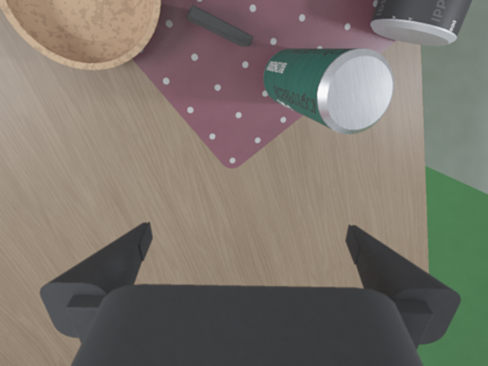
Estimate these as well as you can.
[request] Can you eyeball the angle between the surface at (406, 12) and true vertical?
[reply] 40 deg
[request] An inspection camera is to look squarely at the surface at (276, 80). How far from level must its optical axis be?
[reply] 0 deg
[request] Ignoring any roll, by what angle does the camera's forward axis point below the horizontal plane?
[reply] 64 deg
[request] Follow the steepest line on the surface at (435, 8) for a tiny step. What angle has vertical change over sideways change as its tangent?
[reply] 20 deg
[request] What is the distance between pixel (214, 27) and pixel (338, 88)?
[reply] 12 cm
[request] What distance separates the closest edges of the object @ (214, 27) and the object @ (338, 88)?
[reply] 3 cm
